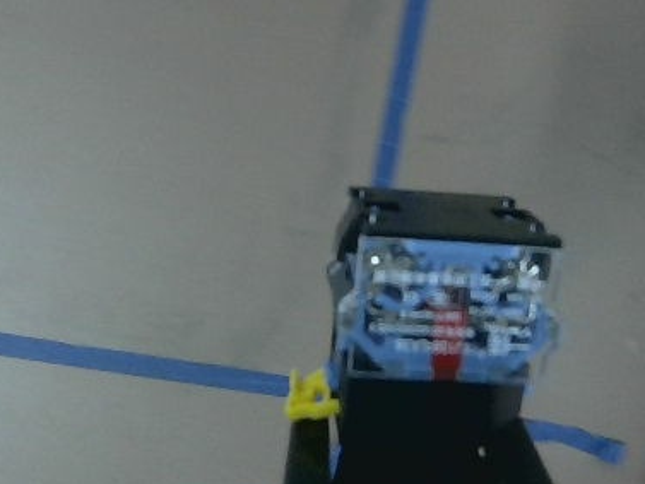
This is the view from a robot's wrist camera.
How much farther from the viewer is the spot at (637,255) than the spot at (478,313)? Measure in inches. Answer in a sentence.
The range offset of the spot at (637,255) beyond the spot at (478,313) is 9.0 in.

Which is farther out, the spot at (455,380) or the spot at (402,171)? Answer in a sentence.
Of the two, the spot at (455,380) and the spot at (402,171), the farther is the spot at (402,171).

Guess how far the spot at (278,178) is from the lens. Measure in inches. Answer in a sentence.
The spot at (278,178) appears at a camera distance of 13.2 in.

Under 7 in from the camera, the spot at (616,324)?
No

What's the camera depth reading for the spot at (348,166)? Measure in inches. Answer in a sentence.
Seen from the camera, the spot at (348,166) lies at a depth of 13.2 in.

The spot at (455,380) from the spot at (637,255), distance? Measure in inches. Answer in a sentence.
From the spot at (455,380) to the spot at (637,255) it is 10.0 in.

